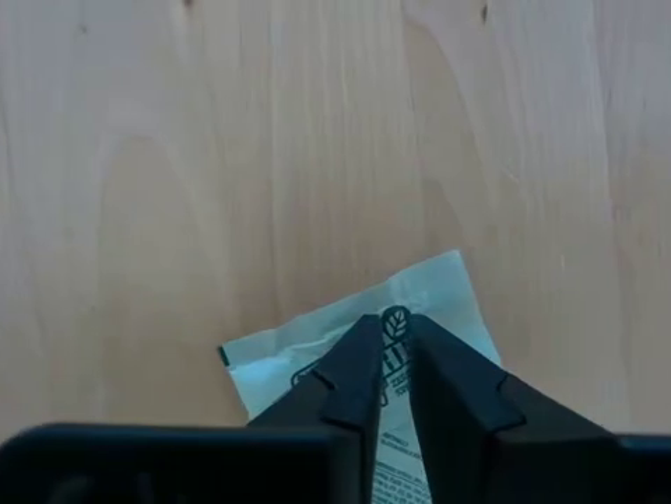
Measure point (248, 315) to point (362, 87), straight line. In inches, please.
~2.3 inches
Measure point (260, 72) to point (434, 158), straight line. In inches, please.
~1.7 inches
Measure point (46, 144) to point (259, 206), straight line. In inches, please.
~1.9 inches
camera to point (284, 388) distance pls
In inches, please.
~4.0 inches
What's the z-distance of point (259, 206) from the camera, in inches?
~4.0 inches
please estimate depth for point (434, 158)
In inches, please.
~4.1 inches
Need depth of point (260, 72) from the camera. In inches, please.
~4.0 inches
